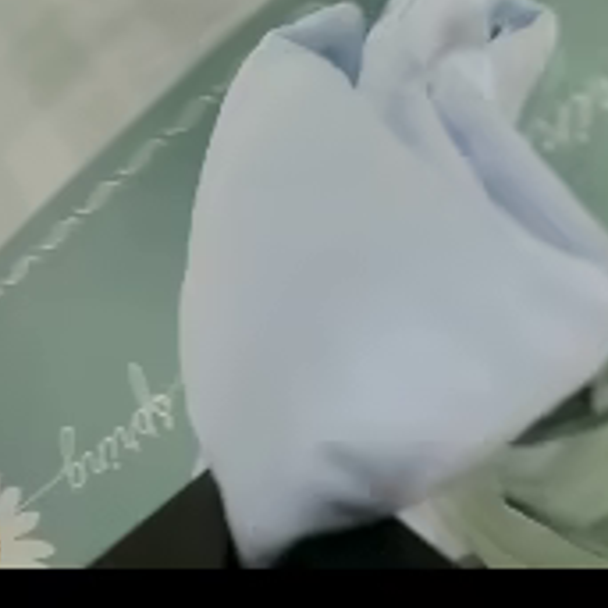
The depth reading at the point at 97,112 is 453 mm.
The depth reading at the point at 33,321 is 494 mm.
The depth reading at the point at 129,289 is 471 mm.
